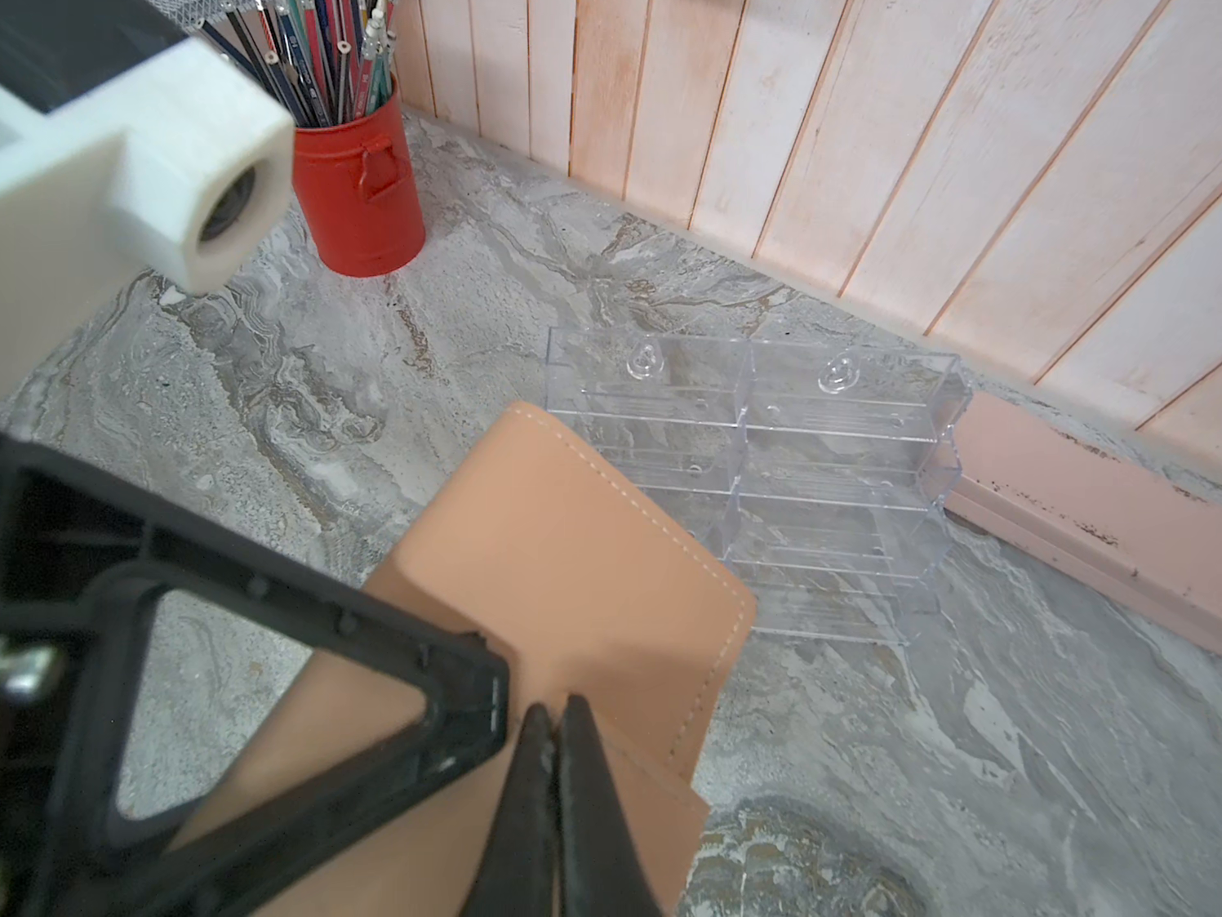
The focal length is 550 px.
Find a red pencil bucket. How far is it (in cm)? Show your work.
Position in the image: (353, 180)
Endpoints: (343, 125), (372, 276)
Apparent size = √((372 - 343)² + (276 - 125)²) = 154 px
True size ≈ 10.8 cm
Depth = focal length × true size / apparent size = 550 × 10.8 / 154 = 38.6 cm
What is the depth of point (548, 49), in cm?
48.7
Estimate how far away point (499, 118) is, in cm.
56.6
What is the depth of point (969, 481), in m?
0.311
